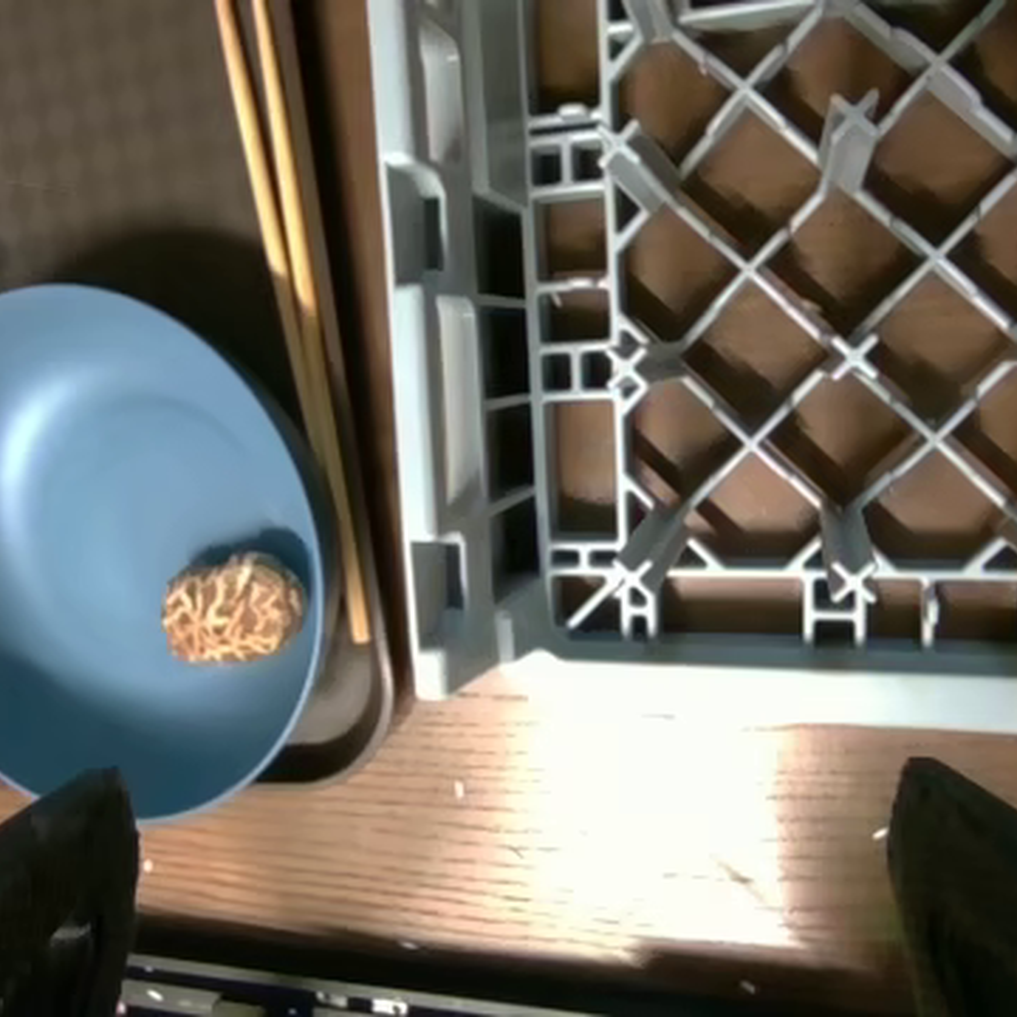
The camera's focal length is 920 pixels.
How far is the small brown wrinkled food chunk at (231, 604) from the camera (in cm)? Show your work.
True span: about 3.8 cm
Edges: (219, 566), (250, 660)
Span in pixels = sqrt((250 - 219)^2 + (660 - 566)^2) = 99 px
Depth = focal length * true span / span in pixels = 920 * 3.8 / 99 = 35.3 cm
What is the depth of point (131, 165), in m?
0.353
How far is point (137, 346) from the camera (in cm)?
34.1
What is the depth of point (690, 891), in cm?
34.4
